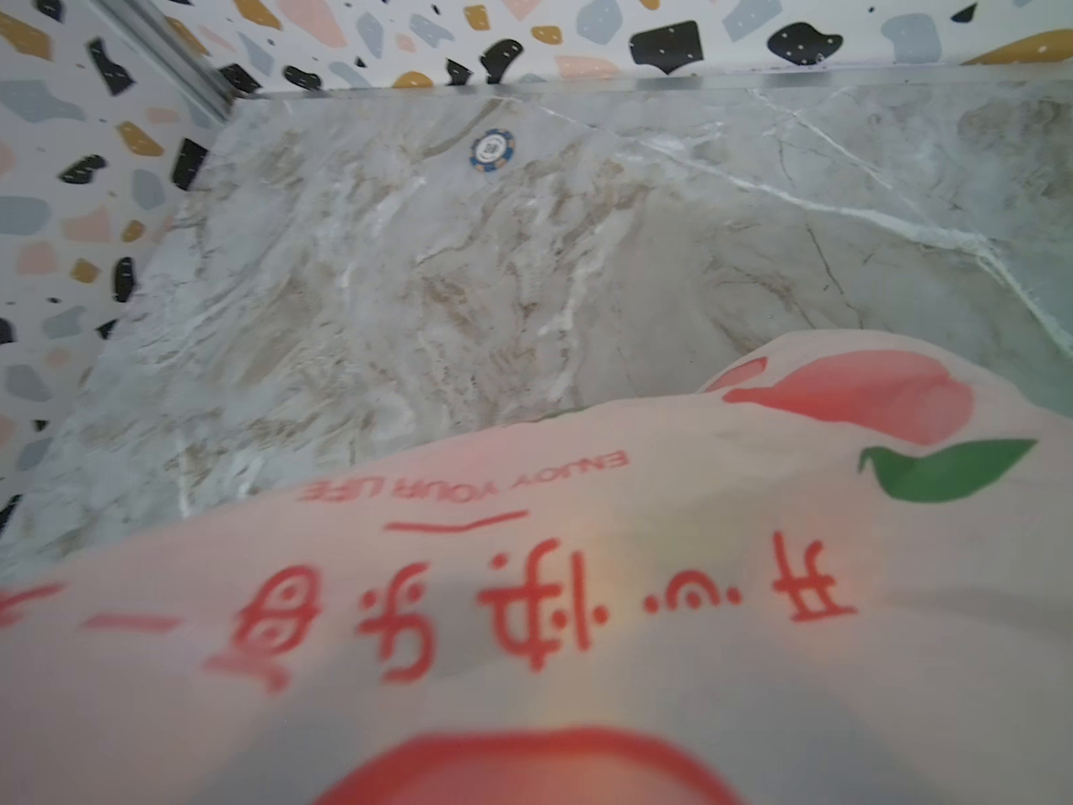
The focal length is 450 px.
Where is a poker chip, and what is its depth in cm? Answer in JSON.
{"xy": [492, 149], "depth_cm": 37.8}
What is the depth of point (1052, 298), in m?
0.234
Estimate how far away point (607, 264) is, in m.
0.314
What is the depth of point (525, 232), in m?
0.343
